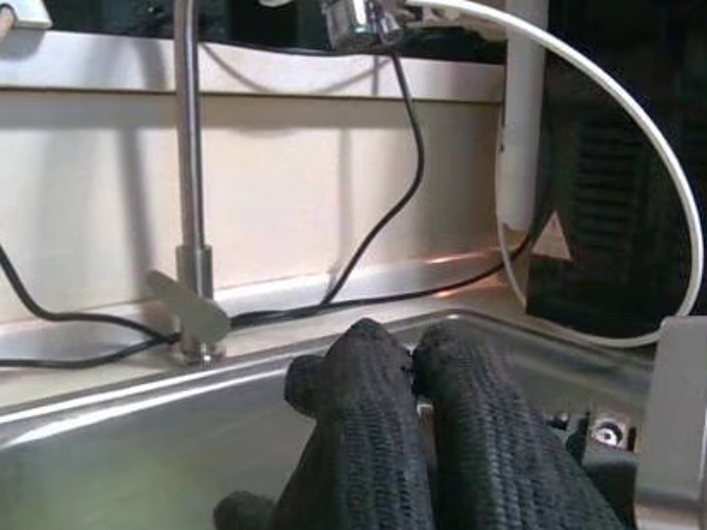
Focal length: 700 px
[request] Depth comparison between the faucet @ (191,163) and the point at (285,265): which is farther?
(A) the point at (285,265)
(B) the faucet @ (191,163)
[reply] (A) the point at (285,265)
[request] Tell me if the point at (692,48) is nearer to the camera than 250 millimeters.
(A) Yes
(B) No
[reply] (B) No
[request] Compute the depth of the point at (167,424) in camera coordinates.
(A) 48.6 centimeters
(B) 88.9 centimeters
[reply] (A) 48.6 centimeters
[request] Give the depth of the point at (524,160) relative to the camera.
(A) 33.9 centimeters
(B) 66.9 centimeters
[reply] (B) 66.9 centimeters
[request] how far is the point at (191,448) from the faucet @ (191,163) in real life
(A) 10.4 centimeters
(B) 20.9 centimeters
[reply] (B) 20.9 centimeters
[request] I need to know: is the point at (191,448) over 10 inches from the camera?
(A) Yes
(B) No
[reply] (A) Yes
